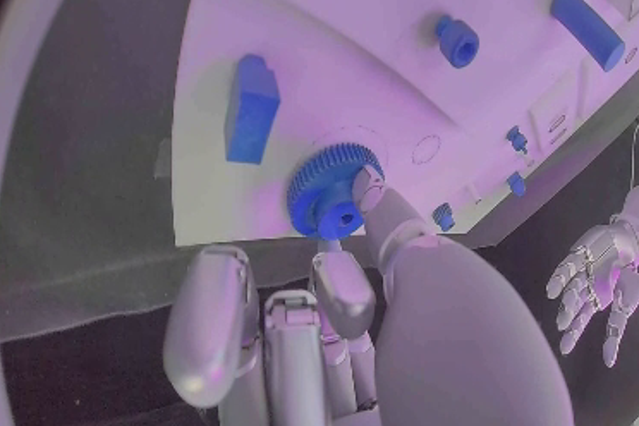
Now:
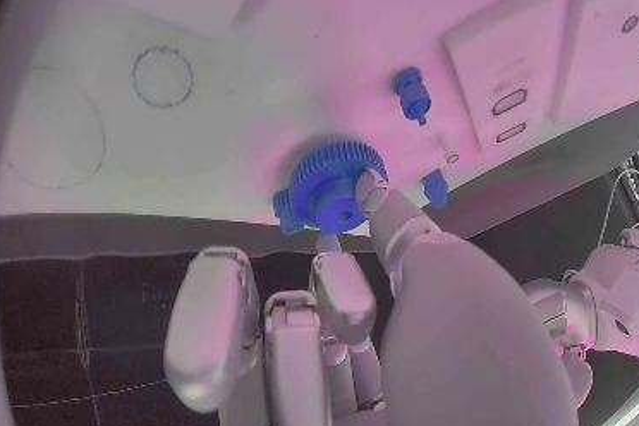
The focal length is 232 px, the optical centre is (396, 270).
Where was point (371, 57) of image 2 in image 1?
[502, 127]
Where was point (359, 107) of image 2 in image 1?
[491, 150]
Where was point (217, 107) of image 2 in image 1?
[438, 161]
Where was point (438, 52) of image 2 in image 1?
[527, 115]
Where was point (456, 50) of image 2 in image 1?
[535, 113]
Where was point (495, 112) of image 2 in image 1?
[550, 131]
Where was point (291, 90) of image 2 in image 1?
[469, 149]
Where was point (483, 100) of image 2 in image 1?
[545, 128]
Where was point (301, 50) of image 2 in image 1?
[480, 131]
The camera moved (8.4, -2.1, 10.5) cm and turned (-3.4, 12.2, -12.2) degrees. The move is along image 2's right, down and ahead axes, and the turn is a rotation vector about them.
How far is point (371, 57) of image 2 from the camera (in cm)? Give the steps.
Match in image 1: (502, 127)
Lens distortion: too large to triangulate
Depth by eye ≈ 8.1 cm
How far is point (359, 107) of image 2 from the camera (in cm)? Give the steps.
Match in image 1: (491, 150)
Lens distortion: too large to triangulate
Depth by eye ≈ 10.5 cm
